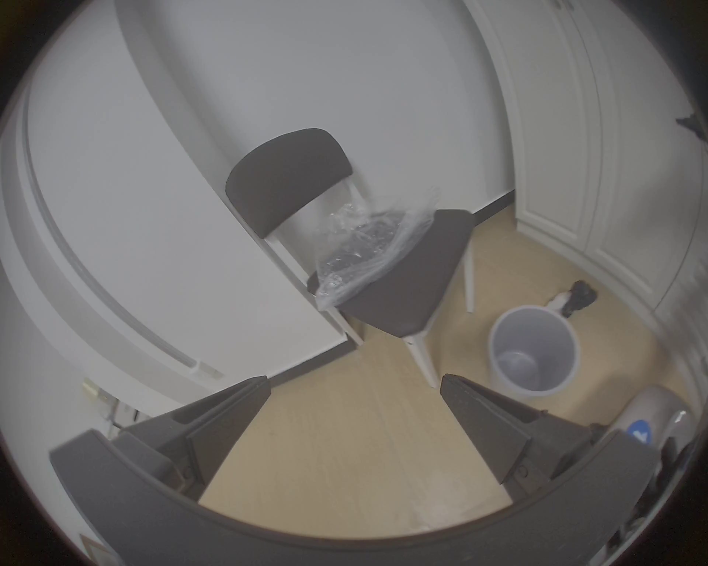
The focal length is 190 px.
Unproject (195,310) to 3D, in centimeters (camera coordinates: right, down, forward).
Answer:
(-52.9, 9.3, 52.6)

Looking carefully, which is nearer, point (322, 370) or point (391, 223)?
point (391, 223)

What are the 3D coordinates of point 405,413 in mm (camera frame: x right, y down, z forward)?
(175, 443, 555)

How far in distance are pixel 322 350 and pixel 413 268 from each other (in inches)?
22.21

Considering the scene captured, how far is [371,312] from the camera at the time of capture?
14.12 inches

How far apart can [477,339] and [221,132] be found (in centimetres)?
118.0

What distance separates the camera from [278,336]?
26.69 inches

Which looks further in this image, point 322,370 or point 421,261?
point 322,370

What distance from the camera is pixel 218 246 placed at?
17.53 inches

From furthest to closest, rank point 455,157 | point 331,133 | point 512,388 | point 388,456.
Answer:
point 455,157, point 331,133, point 388,456, point 512,388

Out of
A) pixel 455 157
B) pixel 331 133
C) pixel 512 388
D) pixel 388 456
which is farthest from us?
pixel 455 157

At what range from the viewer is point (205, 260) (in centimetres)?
45.2

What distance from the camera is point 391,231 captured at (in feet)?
1.476

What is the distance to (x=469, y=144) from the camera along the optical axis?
0.721 meters

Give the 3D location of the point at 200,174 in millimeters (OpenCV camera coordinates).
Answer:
(-360, -256, 336)

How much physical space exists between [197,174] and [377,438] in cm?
92.4

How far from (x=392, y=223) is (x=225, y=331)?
0.667m

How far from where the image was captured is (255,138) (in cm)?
52.6

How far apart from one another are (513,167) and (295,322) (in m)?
1.478

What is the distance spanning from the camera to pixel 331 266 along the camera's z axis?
1.397ft

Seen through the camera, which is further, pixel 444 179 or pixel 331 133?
pixel 444 179

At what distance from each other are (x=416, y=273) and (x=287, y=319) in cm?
47.1

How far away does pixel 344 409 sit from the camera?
0.652 m
